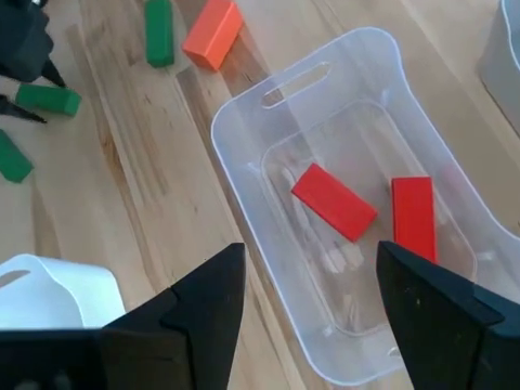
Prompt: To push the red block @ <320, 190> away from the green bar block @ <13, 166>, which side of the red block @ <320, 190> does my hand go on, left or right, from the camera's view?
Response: Left.

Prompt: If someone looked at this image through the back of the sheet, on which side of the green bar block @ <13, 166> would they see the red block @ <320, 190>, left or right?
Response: Left.

